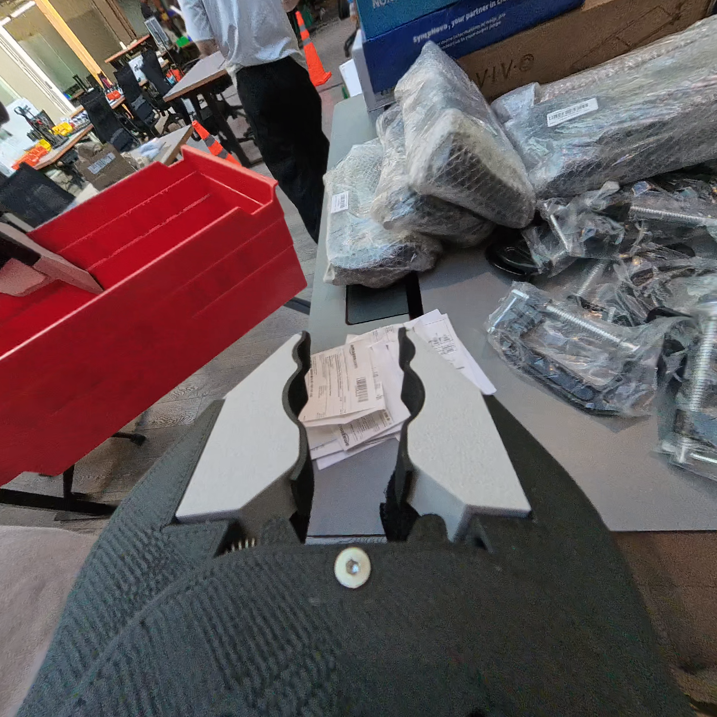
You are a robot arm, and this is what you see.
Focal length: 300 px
Give the depth of the surface at x=283, y=2 relative to the camera.
Around 110.8 cm.
ok so the surface at x=15, y=143 and the surface at x=47, y=211, which one is further away from the camera in this shot
The surface at x=15, y=143.
Quick one: depth of the surface at x=113, y=559?
Around 5.5 cm.
